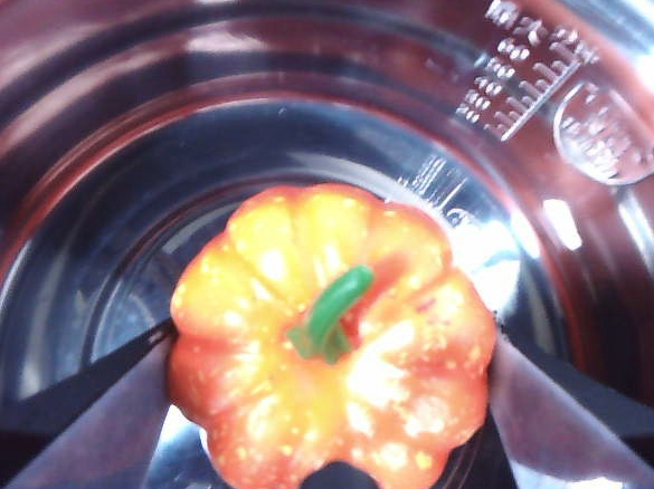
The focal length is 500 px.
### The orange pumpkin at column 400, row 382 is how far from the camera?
4.5 inches

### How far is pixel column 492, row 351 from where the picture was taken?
4.7 inches

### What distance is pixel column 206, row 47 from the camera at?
5.8 inches

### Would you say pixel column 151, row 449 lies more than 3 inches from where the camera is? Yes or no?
yes

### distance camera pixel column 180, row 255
7.2 inches

